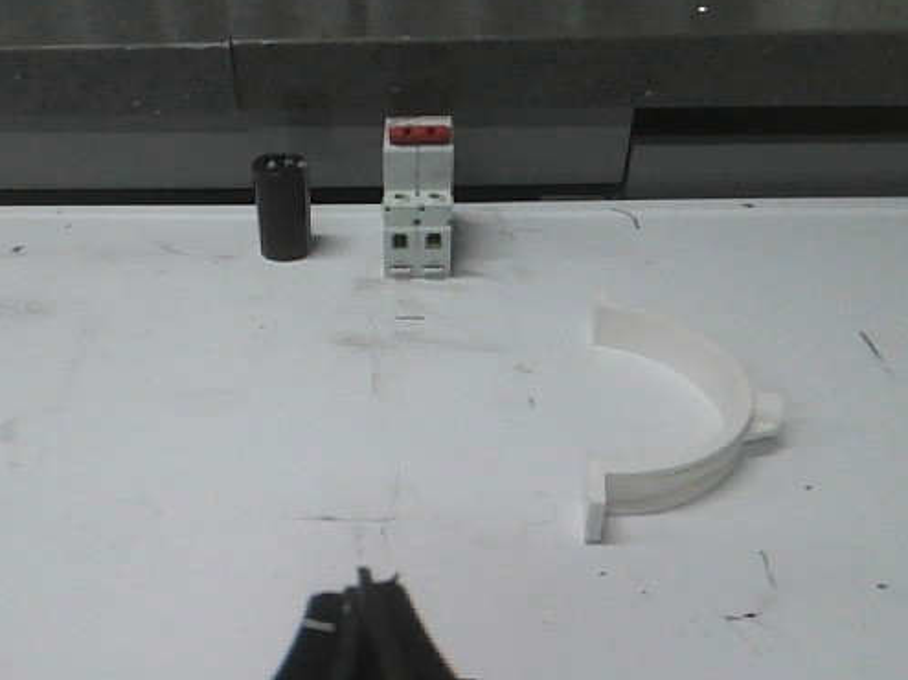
If this camera image were flipped horizontally twice, which side of the breaker would the black cylinder near (282, 204) be on: right or left? Format: JSON
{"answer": "left"}
To place a cup beside the black cylinder near (282, 204) on the side away from the breaker, should it go right or left of the black cylinder near (282, 204) in the image? Format: JSON
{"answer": "left"}
